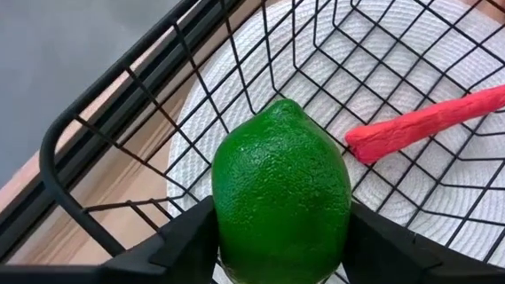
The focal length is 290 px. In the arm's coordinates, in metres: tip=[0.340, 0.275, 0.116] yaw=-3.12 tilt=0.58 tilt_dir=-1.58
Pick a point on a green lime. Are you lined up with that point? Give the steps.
Green lime: pixel (280, 198)
Spot straight below the gripper: (282, 210)
Error right in the image ≈ -0.004 m
Error up in the image ≈ 0.002 m
Image right, in the arm's axes = (cos(yaw), sin(yaw)) = (cos(-3.12), sin(-3.12)) = (-1.000, -0.022)
Image up, in the arm's axes = (-sin(yaw), cos(yaw)) = (0.022, -1.000)
Move = error right × image right + error up × image up = -0.004 × (-1.000, -0.022) + 0.002 × (0.022, -1.000) = (0.004, -0.002) m
New position = tip + move = (0.340, 0.275) + (0.004, -0.002) = (0.344, 0.273) m
Distance to move = √(0.004² + (-0.002)²) = 0.004 m
Lined up (within 0.02 m)? 0.004 < 0.02, so yes
